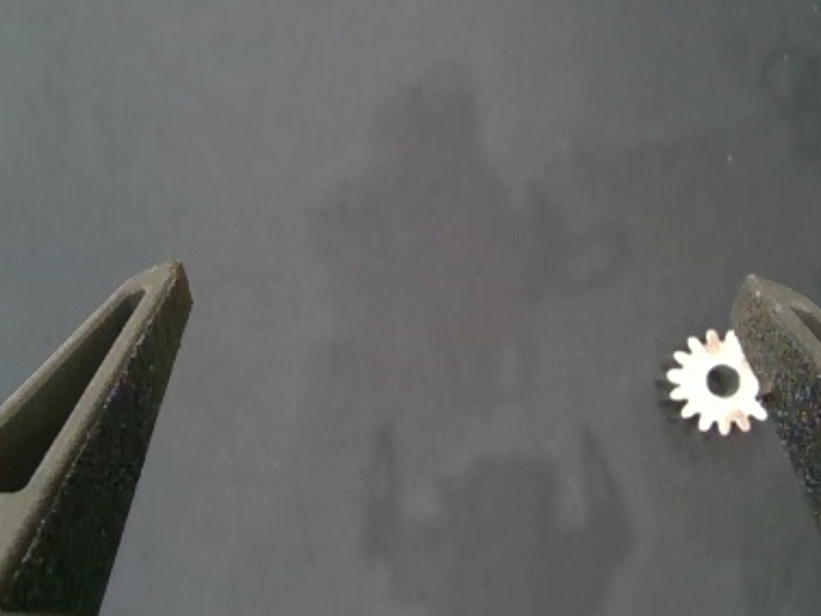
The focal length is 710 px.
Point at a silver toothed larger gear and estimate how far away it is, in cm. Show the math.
Pixel: (715, 380)
Endpoints: (690, 340), (731, 426)
Apparent span = sqrt((731 - 690)^2 + (426 - 340)^2) = 95 px
True span: about 4.6 cm
Distance = focal length * true span / apparent span = 710 * 4.6 / 95 = 34.4 cm
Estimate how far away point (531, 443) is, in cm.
37.5
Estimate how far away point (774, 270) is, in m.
0.374
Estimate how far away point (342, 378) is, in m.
0.395
